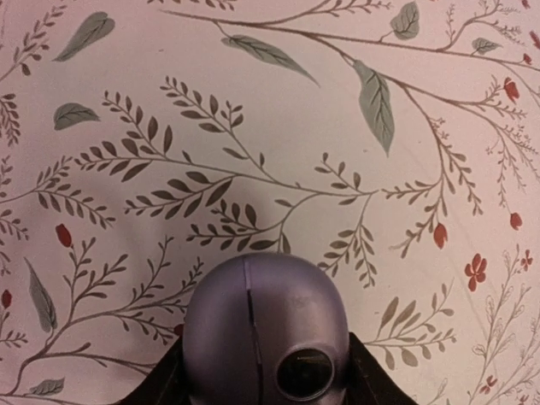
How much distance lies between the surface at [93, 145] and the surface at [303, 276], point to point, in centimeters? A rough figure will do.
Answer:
9 cm
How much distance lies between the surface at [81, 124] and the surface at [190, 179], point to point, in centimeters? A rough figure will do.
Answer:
5 cm
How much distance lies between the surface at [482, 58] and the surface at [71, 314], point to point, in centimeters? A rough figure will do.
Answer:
23 cm
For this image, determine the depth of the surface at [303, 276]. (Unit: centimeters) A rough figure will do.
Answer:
8 cm
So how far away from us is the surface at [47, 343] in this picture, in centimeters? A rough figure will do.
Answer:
9 cm
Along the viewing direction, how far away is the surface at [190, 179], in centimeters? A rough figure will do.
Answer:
10 cm
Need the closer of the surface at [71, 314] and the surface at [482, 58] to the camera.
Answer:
the surface at [71, 314]
